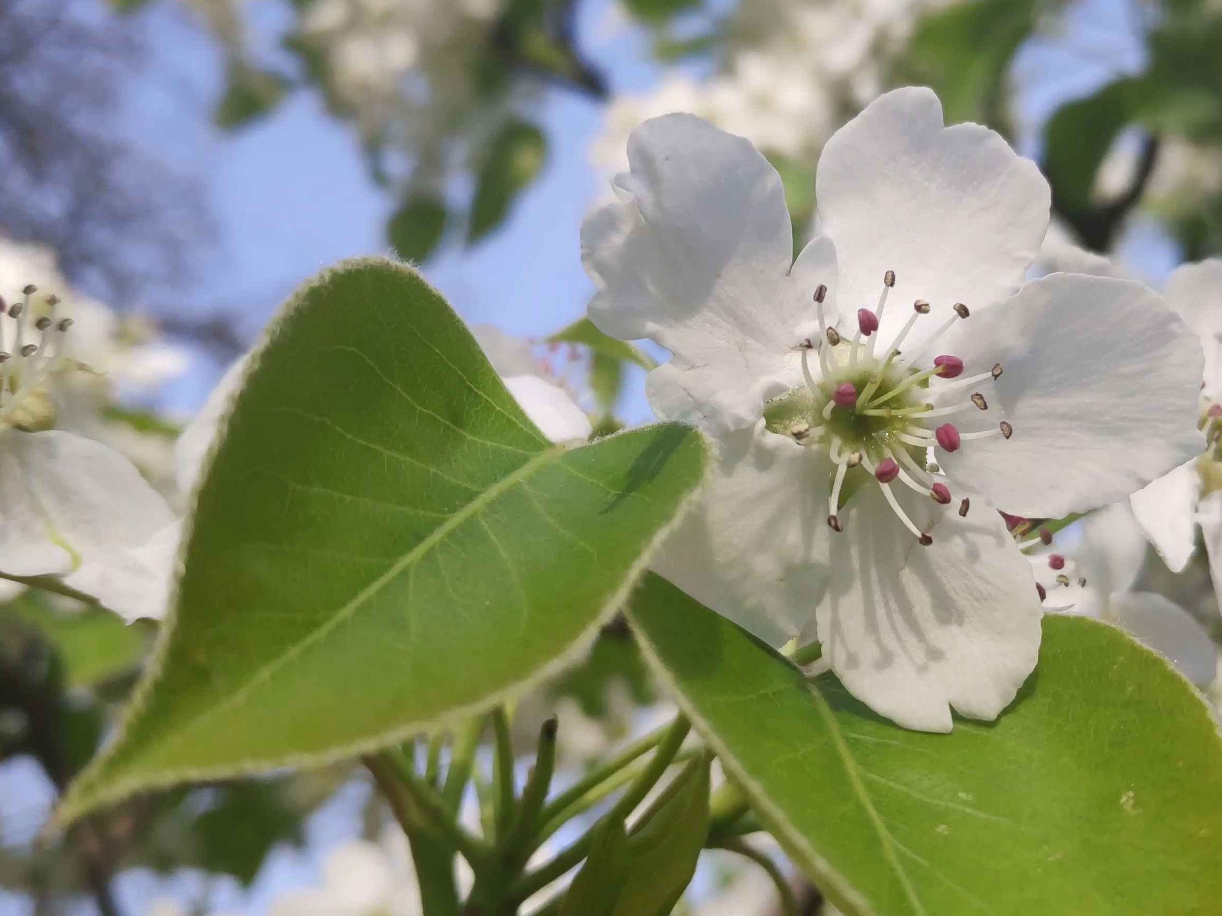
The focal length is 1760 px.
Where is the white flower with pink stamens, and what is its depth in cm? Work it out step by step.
Pixel: (881, 388)
Endpoints: (691, 117), (1039, 644)
Size in the image = sqrt((1039 - 691)^2 + (644 - 117)^2) = 632 px
Physical size: about 3.6 cm
Depth = focal length * physical size / size in the image = 1760 * 3.6 / 632 = 10.0 cm
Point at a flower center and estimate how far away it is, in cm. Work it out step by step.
Pixel: (885, 407)
Endpoints: (805, 342), (968, 501)
Size in the image = sqrt((968 - 805)^2 + (501 - 342)^2) = 228 px
Physical size: about 1.4 cm
Depth = focal length * physical size / size in the image = 1760 * 1.4 / 228 = 10.8 cm
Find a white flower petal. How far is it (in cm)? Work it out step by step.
Pixel: (705, 267)
Endpoints: (654, 119), (756, 419)
Size in the image = sqrt((756 - 654)^2 + (419 - 119)^2) = 317 px
Physical size: about 1.8 cm
Depth = focal length * physical size / size in the image = 1760 * 1.8 / 317 = 10.0 cm
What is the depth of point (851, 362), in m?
0.106
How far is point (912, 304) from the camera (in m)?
0.108
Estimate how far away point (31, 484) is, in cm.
10.6
